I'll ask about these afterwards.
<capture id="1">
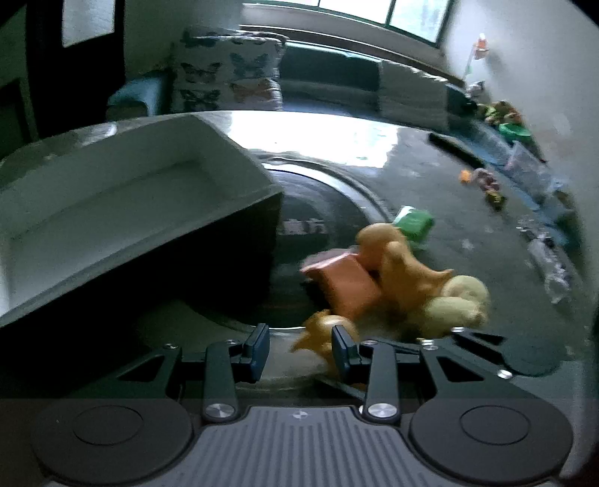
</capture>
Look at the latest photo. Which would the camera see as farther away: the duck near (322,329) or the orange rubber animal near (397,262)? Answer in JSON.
{"value": "orange rubber animal"}
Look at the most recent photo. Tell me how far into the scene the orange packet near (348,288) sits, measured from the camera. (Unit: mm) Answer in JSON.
{"value_mm": 231}
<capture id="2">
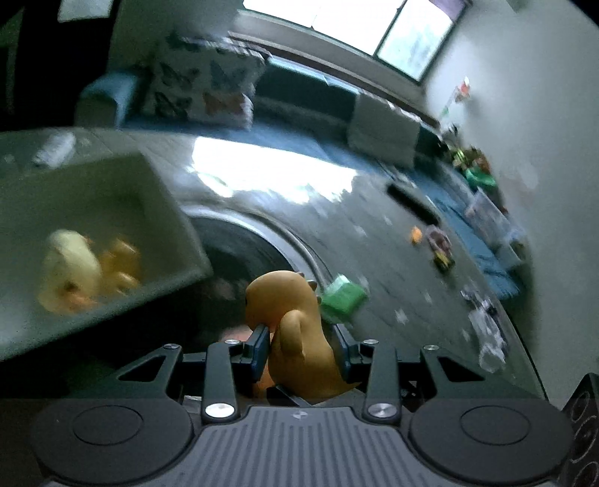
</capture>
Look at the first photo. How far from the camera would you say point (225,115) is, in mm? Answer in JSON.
{"value_mm": 464}
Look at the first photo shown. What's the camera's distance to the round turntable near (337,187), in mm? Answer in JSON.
{"value_mm": 359}
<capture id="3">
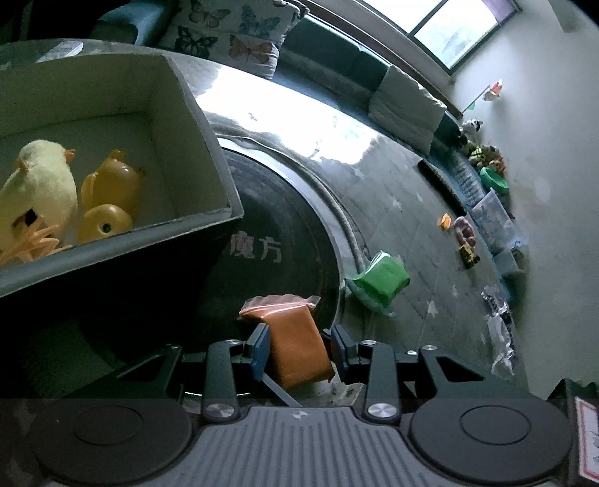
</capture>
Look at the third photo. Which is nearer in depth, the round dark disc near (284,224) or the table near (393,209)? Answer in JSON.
{"value": "round dark disc"}
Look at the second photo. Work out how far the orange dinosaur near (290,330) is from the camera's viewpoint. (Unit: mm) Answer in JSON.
{"value_mm": 139}
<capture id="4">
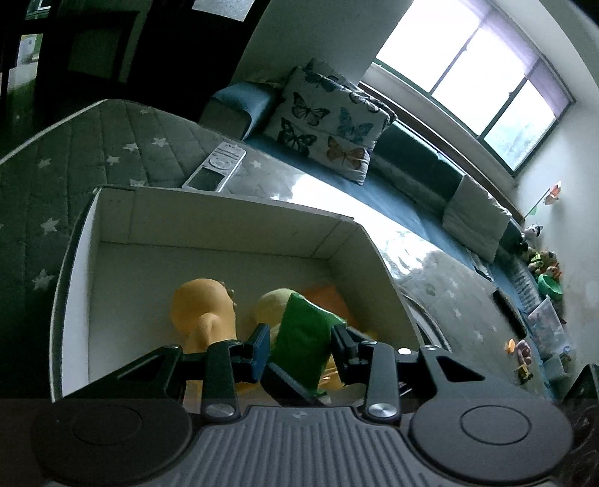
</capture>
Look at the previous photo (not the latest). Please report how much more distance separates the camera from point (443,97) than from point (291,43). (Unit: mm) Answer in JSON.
{"value_mm": 694}
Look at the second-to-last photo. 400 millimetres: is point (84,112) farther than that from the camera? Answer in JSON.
{"value": false}
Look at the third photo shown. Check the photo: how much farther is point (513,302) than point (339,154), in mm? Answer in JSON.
{"value_mm": 1118}
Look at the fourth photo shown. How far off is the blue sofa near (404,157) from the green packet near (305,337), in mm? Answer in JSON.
{"value_mm": 1822}
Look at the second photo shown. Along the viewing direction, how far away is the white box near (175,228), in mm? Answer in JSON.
{"value_mm": 232}
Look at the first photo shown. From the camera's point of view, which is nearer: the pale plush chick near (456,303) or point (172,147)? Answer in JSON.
{"value": "pale plush chick near (456,303)"}
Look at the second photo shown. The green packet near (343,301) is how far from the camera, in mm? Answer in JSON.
{"value_mm": 301}
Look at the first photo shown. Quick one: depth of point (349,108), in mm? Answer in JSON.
{"value_mm": 1612}
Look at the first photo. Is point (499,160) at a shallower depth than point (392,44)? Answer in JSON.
{"value": true}
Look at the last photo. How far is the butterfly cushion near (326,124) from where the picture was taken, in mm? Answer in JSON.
{"value_mm": 1357}
